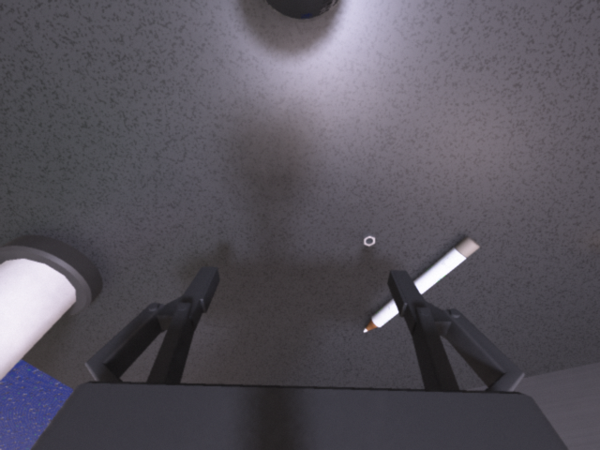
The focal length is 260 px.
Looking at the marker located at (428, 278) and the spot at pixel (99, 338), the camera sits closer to the marker located at (428, 278).
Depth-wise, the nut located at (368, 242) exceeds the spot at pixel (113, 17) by 81 mm.
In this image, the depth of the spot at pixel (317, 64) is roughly 170 mm.
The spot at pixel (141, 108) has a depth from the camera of 186 mm.
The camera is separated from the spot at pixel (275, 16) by 158 mm.
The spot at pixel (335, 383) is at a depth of 368 mm.
